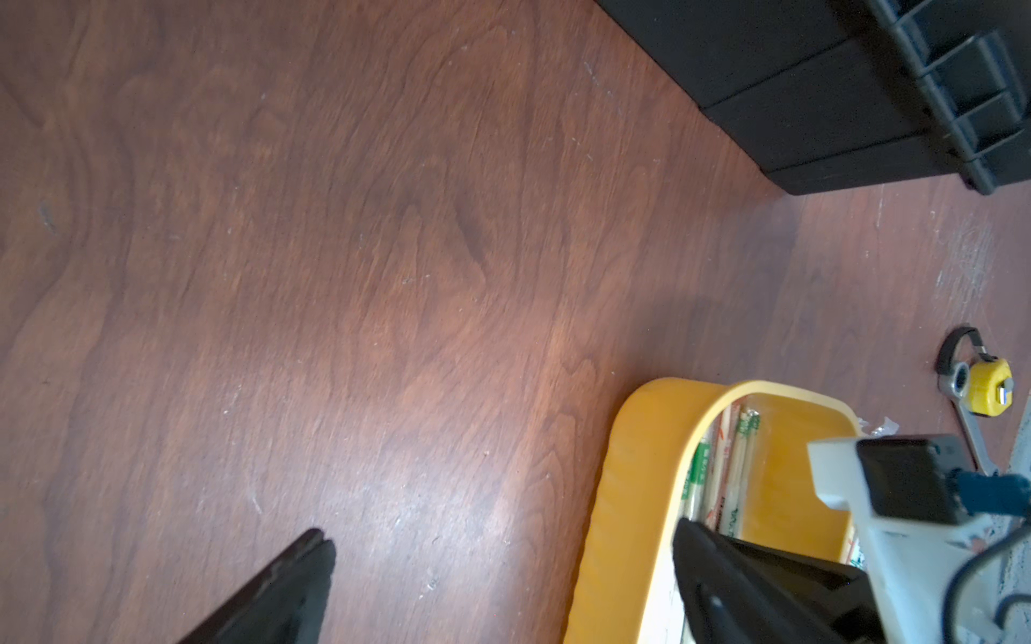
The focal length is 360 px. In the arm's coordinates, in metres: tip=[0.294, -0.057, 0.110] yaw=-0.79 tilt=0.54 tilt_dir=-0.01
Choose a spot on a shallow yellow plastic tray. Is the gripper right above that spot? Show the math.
Shallow yellow plastic tray: pixel (667, 412)
Where the gripper would land: (433, 415)
Offset right in the picture ≈ 0.123 m
Offset up in the picture ≈ -0.005 m
Picture right, in the arm's axes = (cos(yaw), sin(yaw)) = (cos(-0.79), sin(-0.79)) = (0.704, -0.710)
Picture up, in the arm's axes = (-sin(yaw), cos(yaw)) = (0.710, 0.704)
Move = offset right * picture right + offset up * picture up = 0.123 * (0.704, -0.710) + (-0.005) * (0.710, 0.704) = (0.083, -0.091) m
Target = tip + move = (0.294, -0.057) + (0.083, -0.091) = (0.377, -0.148) m
Distance to move = sqrt(0.083^2 + (-0.091)^2) = 0.123 m
Lined up (within 0.02 m)? 0.123 >= 0.02, so no
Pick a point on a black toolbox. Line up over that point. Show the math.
Black toolbox: pixel (857, 92)
Where the gripper would land: (433, 415)
Offset right in the picture ≈ 0.187 m
Offset up in the picture ≈ 0.145 m
Picture right, in the arm's axes = (cos(yaw), sin(yaw)) = (cos(-0.79), sin(-0.79)) = (0.704, -0.710)
Picture up, in the arm's axes = (-sin(yaw), cos(yaw)) = (0.710, 0.704)
Move = offset right * picture right + offset up * picture up = 0.187 * (0.704, -0.710) + 0.145 * (0.710, 0.704) = (0.235, -0.031) m
Target = tip + move = (0.294, -0.057) + (0.235, -0.031) = (0.529, -0.088) m
Distance to move = sqrt(0.235^2 + (-0.031)^2) = 0.237 m
Lined up already (within 0.02 m)? 0.237 >= 0.02, so no
